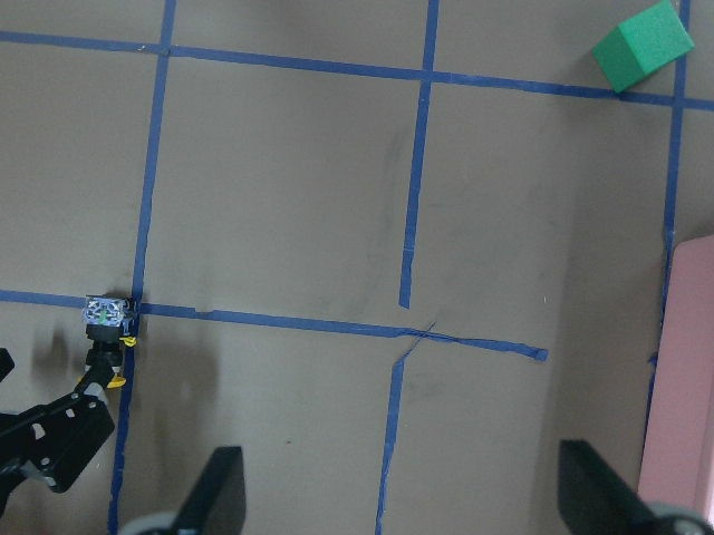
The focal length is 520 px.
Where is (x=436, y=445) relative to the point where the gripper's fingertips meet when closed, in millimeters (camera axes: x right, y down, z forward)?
(59, 104, 312)

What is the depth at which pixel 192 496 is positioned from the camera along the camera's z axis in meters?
0.12

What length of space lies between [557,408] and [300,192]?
30.6 centimetres

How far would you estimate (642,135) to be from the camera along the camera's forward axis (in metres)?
0.47

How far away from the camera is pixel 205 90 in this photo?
47.2 centimetres

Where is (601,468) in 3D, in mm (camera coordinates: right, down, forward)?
(59, 49, 126)

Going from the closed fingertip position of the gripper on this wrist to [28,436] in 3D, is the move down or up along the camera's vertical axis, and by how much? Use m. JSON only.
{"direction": "down", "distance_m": 0.055}

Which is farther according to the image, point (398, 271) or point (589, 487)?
point (398, 271)

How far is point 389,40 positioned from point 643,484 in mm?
463

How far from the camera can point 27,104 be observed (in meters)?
0.47

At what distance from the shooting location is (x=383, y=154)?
1.553 feet

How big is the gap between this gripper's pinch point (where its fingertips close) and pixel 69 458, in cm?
29.7

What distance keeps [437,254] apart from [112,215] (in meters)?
0.30

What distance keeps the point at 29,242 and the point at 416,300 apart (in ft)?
1.17

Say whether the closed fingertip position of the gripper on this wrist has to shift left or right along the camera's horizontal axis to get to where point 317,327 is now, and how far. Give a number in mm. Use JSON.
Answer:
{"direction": "left", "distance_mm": 50}

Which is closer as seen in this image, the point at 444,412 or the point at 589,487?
the point at 589,487

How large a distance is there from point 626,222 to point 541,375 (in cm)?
16.0

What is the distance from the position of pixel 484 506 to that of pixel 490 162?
315 millimetres

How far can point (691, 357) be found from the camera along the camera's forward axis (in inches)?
16.72

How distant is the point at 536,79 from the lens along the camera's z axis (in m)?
0.47

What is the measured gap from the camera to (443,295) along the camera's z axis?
1.553 ft

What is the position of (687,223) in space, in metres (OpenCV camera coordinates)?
(0.302, -0.041, 0.475)

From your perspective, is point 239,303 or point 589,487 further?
point 239,303

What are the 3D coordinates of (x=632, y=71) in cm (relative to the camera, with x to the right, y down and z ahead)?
(23.3, -16.8, 44.2)

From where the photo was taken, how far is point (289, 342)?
0.47 m
